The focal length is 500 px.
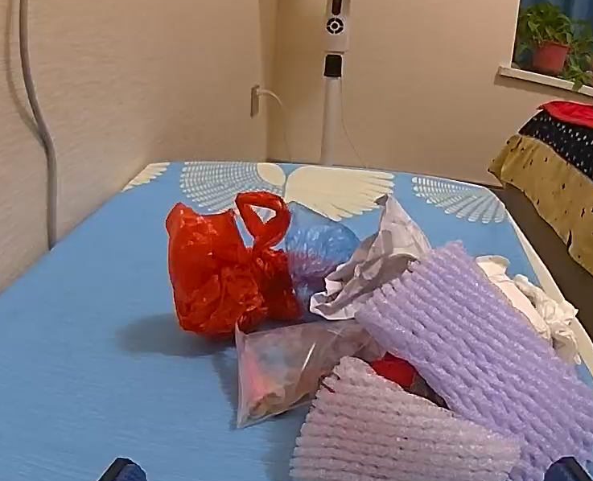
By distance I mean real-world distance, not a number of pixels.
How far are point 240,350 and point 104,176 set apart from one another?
1.203 feet

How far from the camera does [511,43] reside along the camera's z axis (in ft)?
4.817

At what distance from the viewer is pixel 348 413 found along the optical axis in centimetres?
20.1

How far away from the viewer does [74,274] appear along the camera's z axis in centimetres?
39.2

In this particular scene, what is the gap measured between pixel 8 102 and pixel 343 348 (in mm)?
336

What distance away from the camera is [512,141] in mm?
1217

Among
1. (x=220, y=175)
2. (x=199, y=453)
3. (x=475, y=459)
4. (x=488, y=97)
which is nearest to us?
(x=475, y=459)

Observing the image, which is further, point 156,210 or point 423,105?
point 423,105

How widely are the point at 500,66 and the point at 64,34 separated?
145.8 cm

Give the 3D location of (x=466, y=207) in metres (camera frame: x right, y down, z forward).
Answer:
(0.193, -0.042, 0.549)

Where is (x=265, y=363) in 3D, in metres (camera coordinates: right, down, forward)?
(-0.018, 0.069, 0.273)

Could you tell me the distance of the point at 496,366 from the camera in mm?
214

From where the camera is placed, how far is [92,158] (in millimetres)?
518

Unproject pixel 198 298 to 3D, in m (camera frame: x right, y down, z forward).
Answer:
(-0.061, 0.034, 0.300)

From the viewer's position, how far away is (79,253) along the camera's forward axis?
0.426 metres

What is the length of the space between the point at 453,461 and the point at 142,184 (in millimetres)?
526

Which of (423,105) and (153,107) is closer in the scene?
(153,107)

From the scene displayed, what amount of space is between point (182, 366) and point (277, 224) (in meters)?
0.106

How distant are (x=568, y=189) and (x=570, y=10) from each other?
63.26 inches

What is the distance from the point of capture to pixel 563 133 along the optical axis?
3.044ft

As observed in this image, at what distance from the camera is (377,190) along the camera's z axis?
1.991ft

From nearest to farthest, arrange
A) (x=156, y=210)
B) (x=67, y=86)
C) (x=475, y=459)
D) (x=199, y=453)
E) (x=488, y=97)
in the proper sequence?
1. (x=475, y=459)
2. (x=199, y=453)
3. (x=67, y=86)
4. (x=156, y=210)
5. (x=488, y=97)
